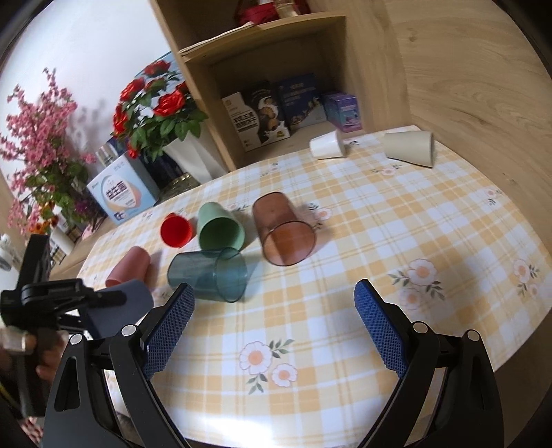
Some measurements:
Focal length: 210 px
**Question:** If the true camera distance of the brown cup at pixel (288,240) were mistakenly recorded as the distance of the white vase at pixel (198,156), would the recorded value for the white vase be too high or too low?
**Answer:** too low

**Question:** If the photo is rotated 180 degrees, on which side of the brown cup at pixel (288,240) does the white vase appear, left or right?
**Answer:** right

